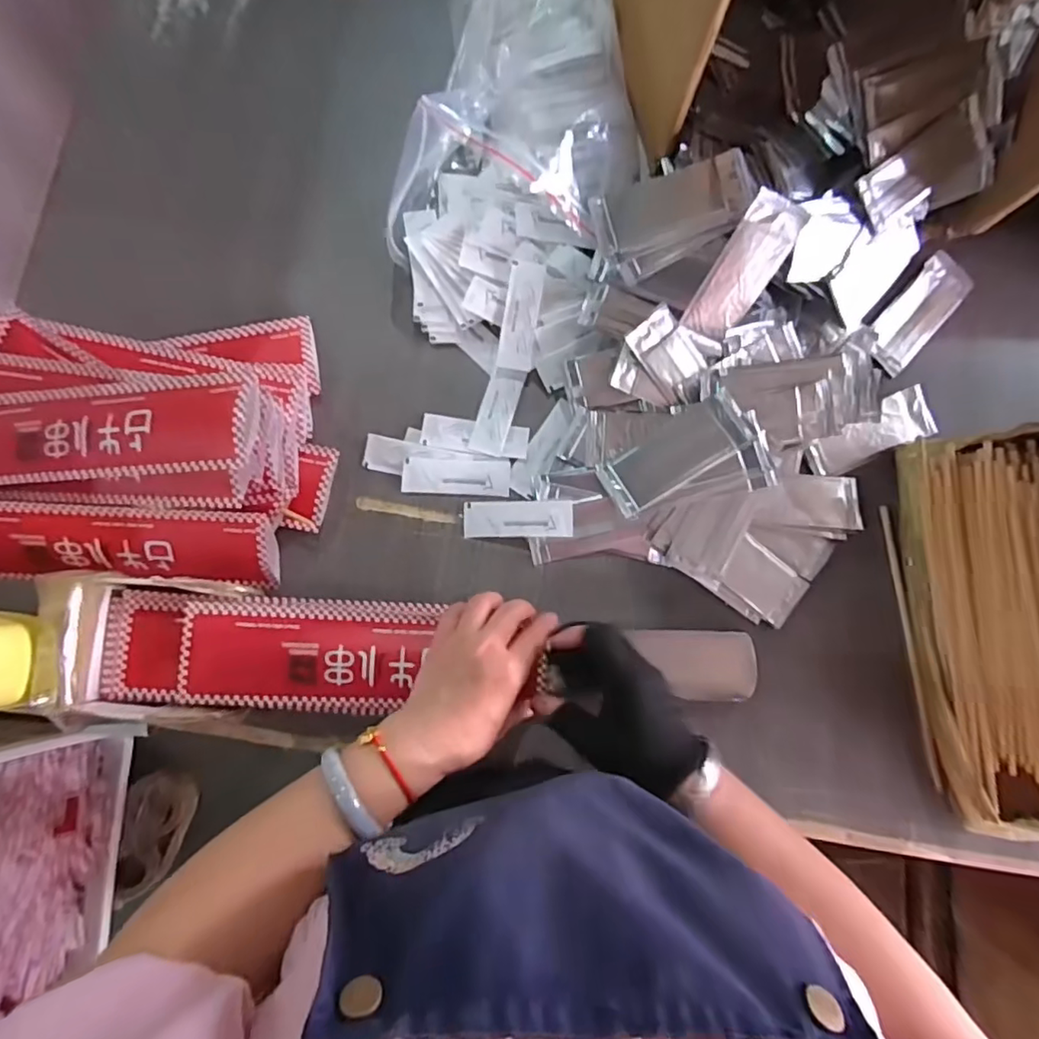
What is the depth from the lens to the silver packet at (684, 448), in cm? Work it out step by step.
Edge pixels: (609, 496), (740, 411)
Real span across the view ≈ 13.0 cm
Apparent span = √((740 − 609)² + (496 − 411)²) = 156 px
Focal length ≈ 580 px
Distance = focal length × real span ÷ apparent span = 580 × 13.0 ÷ 156 = 48.3 cm
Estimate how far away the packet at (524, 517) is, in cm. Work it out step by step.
Edge pixels: (462, 519), (573, 519)
Real span across the view ≈ 9.4 cm
Apparent span = 573 − 462 = 111 px
Distance = focal length × real span ÷ apparent span = 580 × 9.4 ÷ 111 = 49.1 cm
